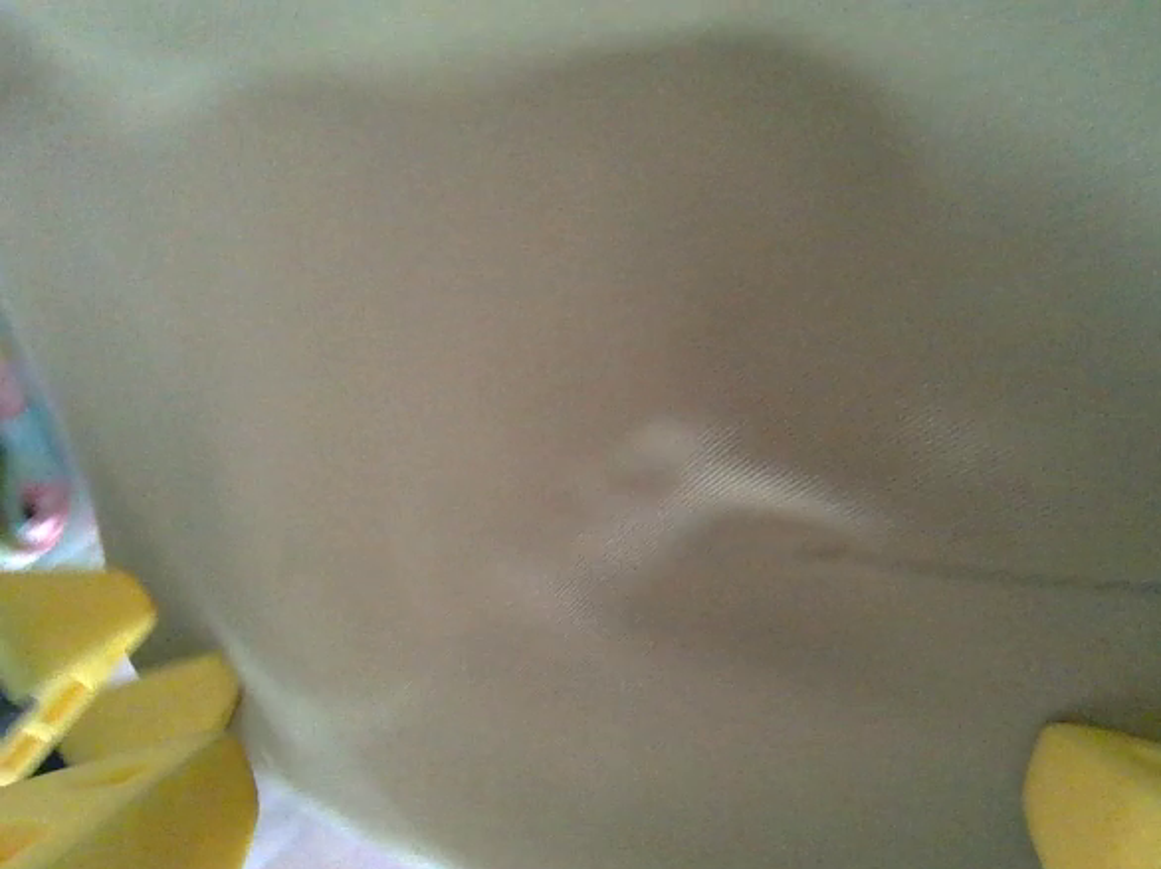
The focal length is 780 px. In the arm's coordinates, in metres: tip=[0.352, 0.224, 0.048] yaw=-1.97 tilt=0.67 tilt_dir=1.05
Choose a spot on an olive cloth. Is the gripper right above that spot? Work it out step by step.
Olive cloth: pixel (694, 515)
Where the gripper would land: (781, 636)
Gap right in the image ≈ -0.016 m
Gap up in the image ≈ 0.016 m
Image right, in the arm's axes = (cos(yaw), sin(yaw)) = (cos(-1.97), sin(-1.97)) = (-0.389, -0.921)
Image up, in the arm's axes = (-sin(yaw), cos(yaw)) = (0.921, -0.389)
Move = gap right · image right + gap up · image up = -0.016 · (-0.389, -0.921) + 0.016 · (0.921, -0.389) = (0.021, 0.009) m
New position = tip + move = (0.352, 0.224) + (0.021, 0.009) = (0.373, 0.233) m
Length of the move = √(0.021² + 0.009²) = 0.023 m
Lined up (within 0.02 m)? 0.023 ≥ 0.02, so no
